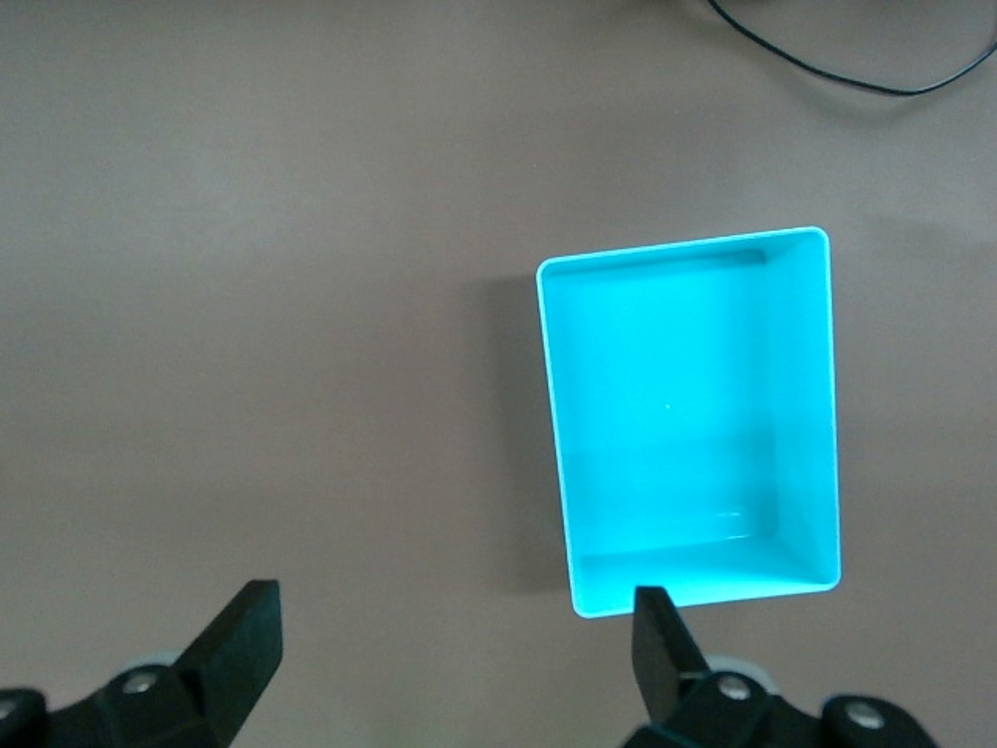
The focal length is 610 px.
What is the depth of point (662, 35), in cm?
56.0
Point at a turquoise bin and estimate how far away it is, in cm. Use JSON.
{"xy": [690, 349], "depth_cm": 60.4}
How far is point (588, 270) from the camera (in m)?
0.586
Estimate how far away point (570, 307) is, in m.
0.598
